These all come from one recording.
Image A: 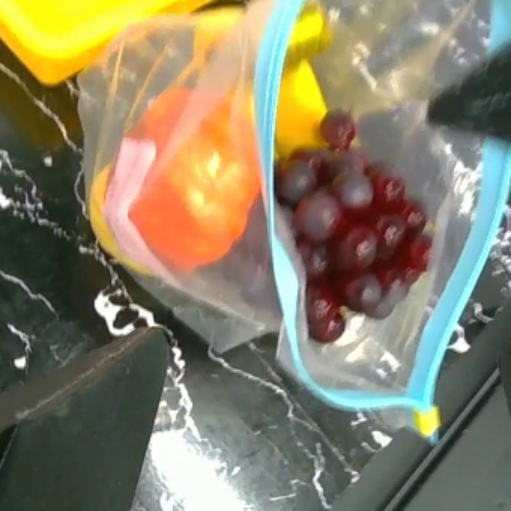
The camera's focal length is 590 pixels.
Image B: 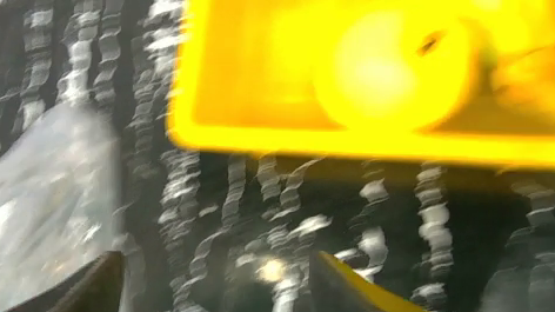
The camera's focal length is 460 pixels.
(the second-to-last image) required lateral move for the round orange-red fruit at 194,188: left
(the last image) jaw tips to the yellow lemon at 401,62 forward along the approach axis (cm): 12.2
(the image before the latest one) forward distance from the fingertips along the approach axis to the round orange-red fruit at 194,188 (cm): 10.0
